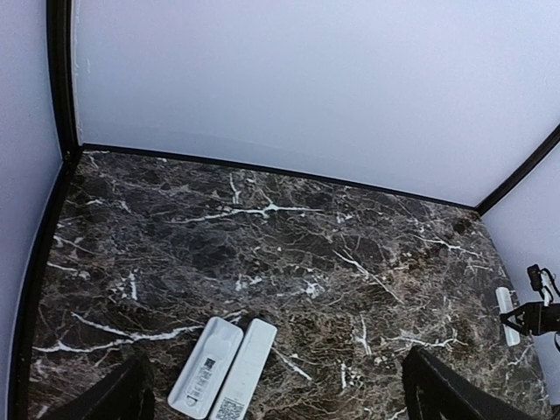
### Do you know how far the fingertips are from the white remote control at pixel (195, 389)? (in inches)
I'd put it at 10 inches.

